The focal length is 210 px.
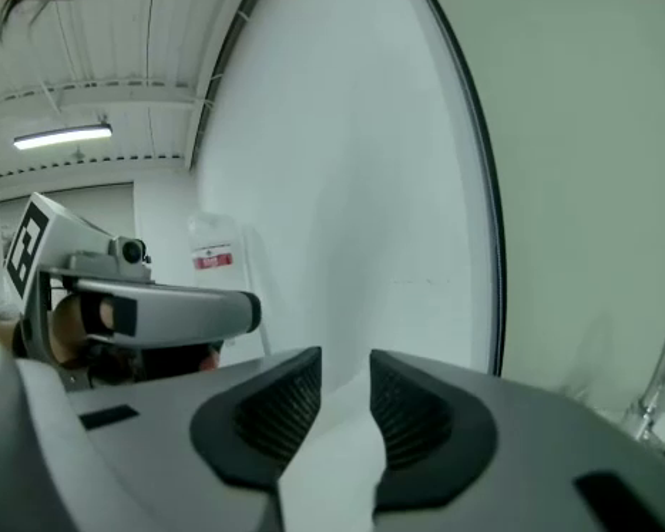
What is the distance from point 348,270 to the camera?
500 millimetres

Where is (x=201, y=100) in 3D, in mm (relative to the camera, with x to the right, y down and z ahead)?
(-1248, -1474, 1502)

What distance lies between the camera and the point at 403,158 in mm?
334

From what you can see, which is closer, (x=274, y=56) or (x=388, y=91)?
(x=388, y=91)

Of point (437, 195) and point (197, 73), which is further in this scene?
point (197, 73)

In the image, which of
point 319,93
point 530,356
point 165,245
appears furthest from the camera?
point 165,245

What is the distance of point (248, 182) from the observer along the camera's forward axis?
94.2 centimetres

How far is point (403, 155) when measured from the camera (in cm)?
33.2

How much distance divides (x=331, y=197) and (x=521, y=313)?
0.49m

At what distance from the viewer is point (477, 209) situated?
12.31 inches

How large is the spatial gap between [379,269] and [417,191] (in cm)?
17.3

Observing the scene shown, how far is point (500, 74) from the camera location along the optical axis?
0.25m

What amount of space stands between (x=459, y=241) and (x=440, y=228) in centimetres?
3.6

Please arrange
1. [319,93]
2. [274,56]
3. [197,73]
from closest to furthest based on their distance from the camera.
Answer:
[319,93] → [274,56] → [197,73]

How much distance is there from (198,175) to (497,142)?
3.08 m

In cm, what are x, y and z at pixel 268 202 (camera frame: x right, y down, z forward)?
(-24.7, -23.8, 78.8)

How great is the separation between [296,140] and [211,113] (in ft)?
5.98

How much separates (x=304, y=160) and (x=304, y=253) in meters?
0.27

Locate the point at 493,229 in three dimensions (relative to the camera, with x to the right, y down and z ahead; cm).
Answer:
(29.9, -6.4, 33.3)

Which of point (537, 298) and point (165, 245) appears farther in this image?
point (165, 245)

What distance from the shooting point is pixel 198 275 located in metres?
0.90

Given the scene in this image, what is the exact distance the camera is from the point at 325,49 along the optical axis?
0.42 meters

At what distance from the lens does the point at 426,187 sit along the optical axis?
0.31 meters
